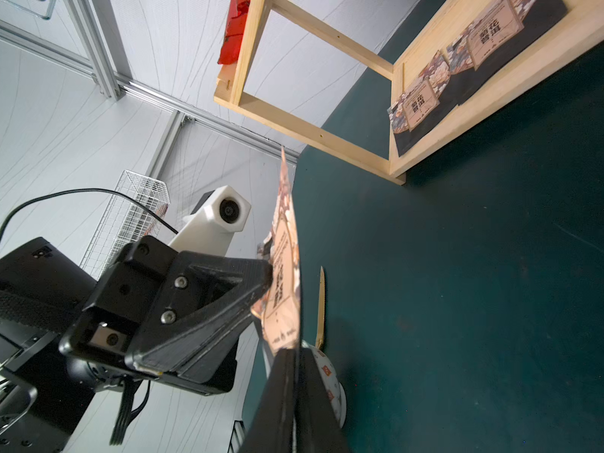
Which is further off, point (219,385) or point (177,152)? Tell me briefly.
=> Looks like point (177,152).
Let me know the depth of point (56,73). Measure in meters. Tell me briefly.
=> It's about 0.633 metres away.
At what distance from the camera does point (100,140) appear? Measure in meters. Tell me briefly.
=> 0.645 metres from the camera.
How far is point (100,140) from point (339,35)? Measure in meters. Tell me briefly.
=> Approximately 0.665 metres.
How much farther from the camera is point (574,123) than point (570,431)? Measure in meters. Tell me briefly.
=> My estimate is 0.039 metres.
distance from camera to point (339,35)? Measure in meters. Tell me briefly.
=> About 0.336 metres from the camera.
